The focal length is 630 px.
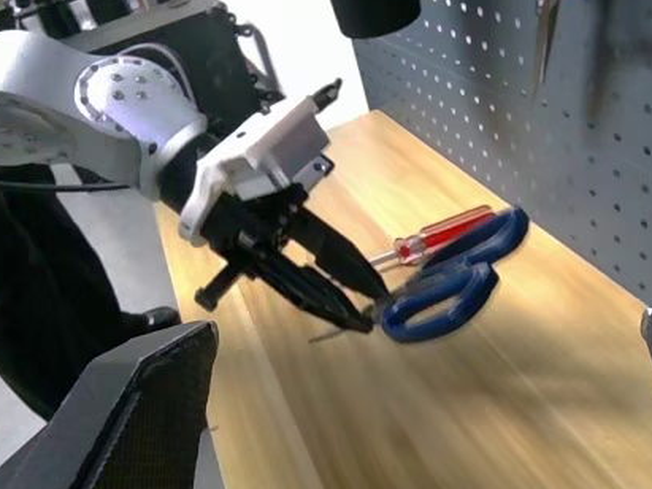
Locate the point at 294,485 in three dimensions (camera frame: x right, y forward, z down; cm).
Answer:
(-1.8, 35.6, 13.9)

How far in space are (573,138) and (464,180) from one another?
17.4 centimetres

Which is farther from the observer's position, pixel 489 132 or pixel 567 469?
pixel 489 132

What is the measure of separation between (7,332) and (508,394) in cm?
93.1

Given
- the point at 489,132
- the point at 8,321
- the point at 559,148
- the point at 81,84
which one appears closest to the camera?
the point at 81,84

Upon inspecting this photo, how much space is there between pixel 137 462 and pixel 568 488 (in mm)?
290

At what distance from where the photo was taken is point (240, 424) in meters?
0.41

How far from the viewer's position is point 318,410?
400mm

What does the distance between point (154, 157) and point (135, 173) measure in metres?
0.02

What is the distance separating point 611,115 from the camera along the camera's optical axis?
37.6 centimetres

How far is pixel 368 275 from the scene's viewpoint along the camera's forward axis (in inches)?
15.95

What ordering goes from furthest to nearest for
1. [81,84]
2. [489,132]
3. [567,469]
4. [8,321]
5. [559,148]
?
[8,321]
[489,132]
[559,148]
[81,84]
[567,469]

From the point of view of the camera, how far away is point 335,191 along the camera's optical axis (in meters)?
0.64

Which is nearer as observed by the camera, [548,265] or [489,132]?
[548,265]

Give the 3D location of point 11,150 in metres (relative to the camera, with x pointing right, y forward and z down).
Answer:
(-0.181, 0.381, -0.054)

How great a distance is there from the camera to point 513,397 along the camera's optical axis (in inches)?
14.22

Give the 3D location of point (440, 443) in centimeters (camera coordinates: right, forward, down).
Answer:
(6.6, 35.0, 11.5)

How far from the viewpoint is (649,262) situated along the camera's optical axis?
39.9 cm

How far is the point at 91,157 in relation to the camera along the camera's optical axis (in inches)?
14.69

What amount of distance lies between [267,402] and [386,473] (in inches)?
4.24

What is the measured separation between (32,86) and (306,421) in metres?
0.25

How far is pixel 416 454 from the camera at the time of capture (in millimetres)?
349

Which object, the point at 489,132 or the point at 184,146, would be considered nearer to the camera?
the point at 184,146
